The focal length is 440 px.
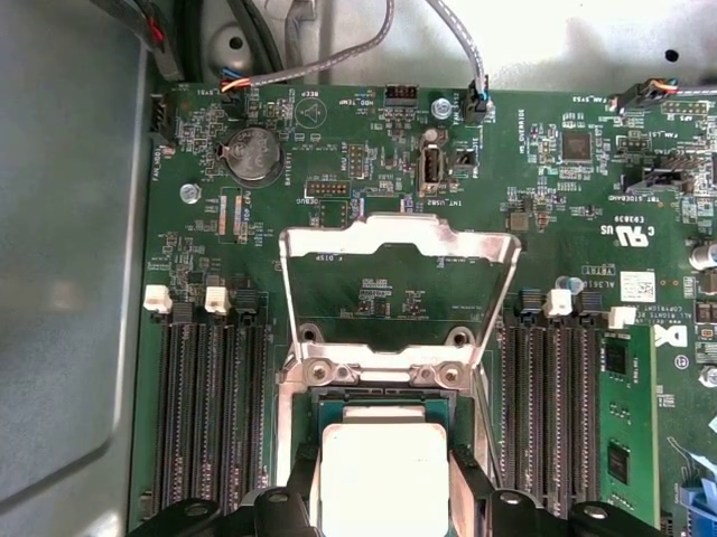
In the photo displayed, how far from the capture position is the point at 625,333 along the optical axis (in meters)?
0.14

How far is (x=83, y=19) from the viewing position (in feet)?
0.43

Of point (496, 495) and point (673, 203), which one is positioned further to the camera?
point (673, 203)

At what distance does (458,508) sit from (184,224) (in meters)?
0.14

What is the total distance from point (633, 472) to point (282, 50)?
8.03 inches

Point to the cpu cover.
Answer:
(398, 232)

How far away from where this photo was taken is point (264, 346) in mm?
161

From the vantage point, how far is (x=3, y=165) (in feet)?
0.34

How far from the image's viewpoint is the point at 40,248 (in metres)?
0.12

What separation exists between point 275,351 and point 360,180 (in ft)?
0.23

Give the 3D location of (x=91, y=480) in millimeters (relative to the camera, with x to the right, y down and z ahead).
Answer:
(-85, 66, 139)

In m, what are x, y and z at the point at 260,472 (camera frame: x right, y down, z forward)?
(-0.035, 0.071, 0.157)

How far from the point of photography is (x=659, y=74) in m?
0.19

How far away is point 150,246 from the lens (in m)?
0.17

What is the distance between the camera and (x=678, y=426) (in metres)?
0.16

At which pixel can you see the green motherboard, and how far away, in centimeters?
(538, 214), 16.7 centimeters

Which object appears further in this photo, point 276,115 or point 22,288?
point 276,115

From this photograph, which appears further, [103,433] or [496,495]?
[103,433]

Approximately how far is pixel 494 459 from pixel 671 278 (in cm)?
9.5
